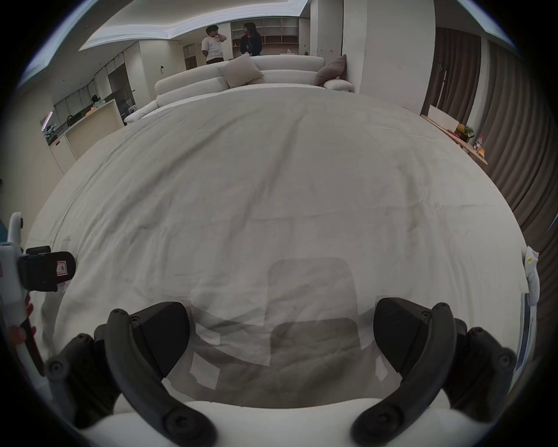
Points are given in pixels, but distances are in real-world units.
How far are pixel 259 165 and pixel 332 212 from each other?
3.29 inches

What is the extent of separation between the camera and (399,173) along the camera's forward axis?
0.490 ft

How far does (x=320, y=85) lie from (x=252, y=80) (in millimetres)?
799

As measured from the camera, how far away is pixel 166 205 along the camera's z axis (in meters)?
0.12

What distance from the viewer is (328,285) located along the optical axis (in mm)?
89

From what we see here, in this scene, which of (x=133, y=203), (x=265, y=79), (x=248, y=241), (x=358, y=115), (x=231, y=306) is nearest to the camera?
(x=231, y=306)

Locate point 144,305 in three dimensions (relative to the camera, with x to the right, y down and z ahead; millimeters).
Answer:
(-90, 55, 78)

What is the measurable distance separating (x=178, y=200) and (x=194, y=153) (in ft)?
0.23

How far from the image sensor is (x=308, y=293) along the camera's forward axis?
0.09 metres

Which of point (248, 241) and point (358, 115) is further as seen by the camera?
point (358, 115)

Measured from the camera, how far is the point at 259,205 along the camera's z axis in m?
0.12

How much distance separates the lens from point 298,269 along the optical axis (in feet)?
0.31

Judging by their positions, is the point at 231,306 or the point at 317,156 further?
the point at 317,156

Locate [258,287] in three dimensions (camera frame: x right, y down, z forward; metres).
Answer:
(-0.012, 0.036, 0.089)

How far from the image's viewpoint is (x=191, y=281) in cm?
9.0

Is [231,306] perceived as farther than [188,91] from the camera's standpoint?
No

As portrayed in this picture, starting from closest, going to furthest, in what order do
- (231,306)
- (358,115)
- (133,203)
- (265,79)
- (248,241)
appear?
(231,306)
(248,241)
(133,203)
(358,115)
(265,79)

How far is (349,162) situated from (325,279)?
127 mm

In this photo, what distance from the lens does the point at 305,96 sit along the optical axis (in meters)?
0.38

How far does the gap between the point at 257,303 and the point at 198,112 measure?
0.44 meters

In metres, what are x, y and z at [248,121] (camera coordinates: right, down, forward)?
(-0.050, -0.165, 0.233)

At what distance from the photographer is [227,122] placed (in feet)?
0.76

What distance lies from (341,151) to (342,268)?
0.454 ft
